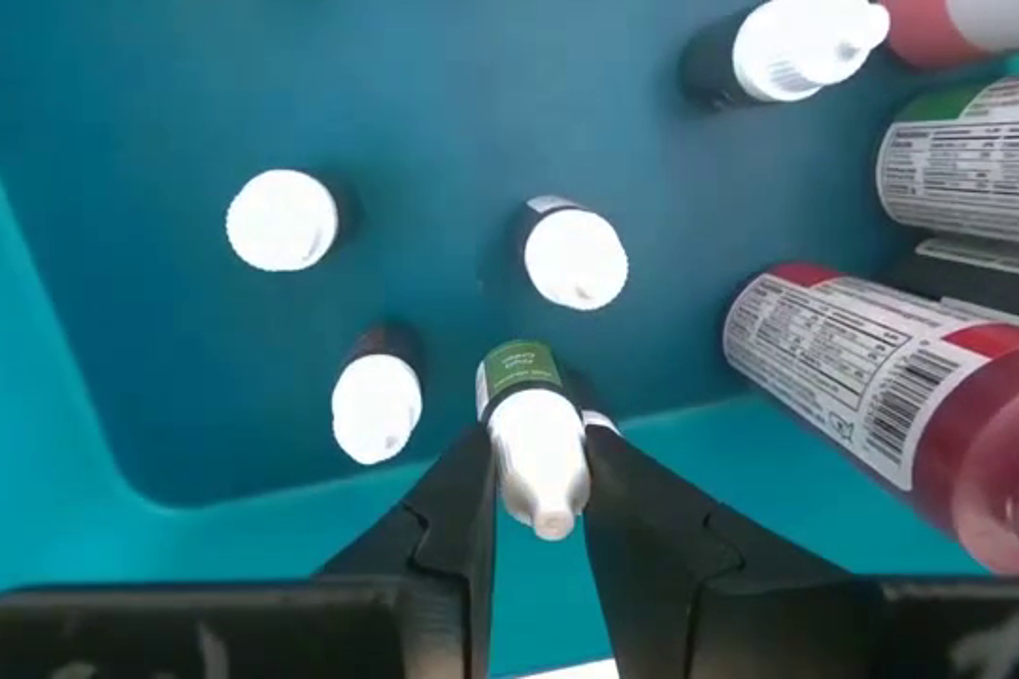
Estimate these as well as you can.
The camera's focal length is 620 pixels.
the white cap at <280, 223> span across = 19 millimetres.
distance from camera to the white cap at <280, 223> = 108 millimetres.
